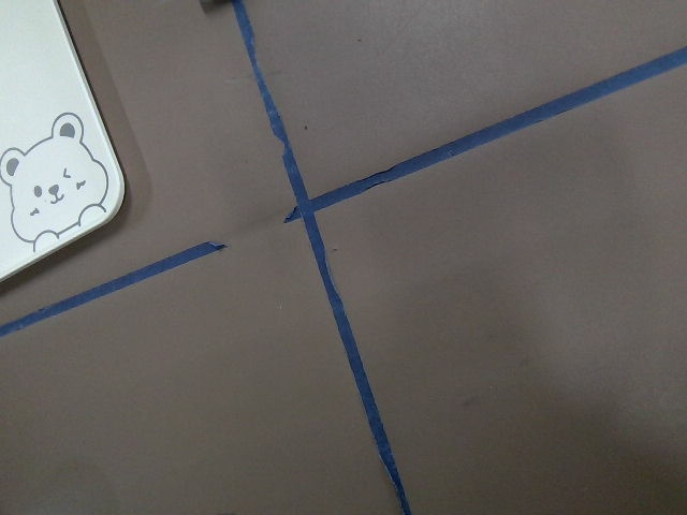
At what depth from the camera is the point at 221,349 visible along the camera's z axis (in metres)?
0.398

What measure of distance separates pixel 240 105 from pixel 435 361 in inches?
9.66

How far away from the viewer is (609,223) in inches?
12.65

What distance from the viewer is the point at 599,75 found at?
0.322 meters

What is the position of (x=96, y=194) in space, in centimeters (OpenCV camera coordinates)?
(-21.4, -5.3, 42.7)

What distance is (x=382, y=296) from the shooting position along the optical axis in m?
0.362

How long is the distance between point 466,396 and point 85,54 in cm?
42.3

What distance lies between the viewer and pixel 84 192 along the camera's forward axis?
430 millimetres

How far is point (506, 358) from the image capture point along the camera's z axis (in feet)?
1.114

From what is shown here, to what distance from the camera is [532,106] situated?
1.093 feet

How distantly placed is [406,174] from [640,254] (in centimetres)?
16.1

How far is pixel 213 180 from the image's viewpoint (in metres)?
0.399

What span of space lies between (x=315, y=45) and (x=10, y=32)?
0.981ft

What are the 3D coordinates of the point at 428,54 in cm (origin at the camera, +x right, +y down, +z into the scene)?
(5.9, -14.3, 35.1)

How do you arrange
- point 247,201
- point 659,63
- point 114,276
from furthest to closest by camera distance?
point 114,276 > point 247,201 > point 659,63

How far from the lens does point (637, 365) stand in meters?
0.318

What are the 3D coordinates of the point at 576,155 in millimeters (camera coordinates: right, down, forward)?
(153, -66, 326)

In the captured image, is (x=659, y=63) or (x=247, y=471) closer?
(x=659, y=63)

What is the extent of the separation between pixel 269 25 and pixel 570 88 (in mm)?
225

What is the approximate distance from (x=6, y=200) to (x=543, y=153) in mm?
460

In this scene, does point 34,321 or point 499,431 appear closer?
point 499,431

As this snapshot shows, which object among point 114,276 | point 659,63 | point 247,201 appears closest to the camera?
point 659,63
